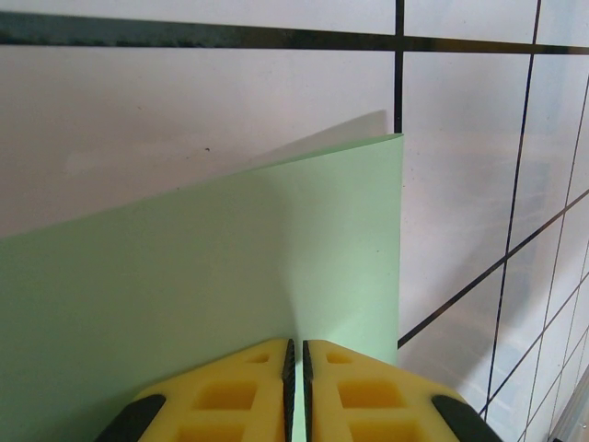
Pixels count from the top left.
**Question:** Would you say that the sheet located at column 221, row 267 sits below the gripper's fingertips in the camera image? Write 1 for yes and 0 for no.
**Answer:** 0

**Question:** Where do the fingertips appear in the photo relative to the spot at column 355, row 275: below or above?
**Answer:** below

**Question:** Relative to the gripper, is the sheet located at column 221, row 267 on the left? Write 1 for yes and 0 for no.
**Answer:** 1

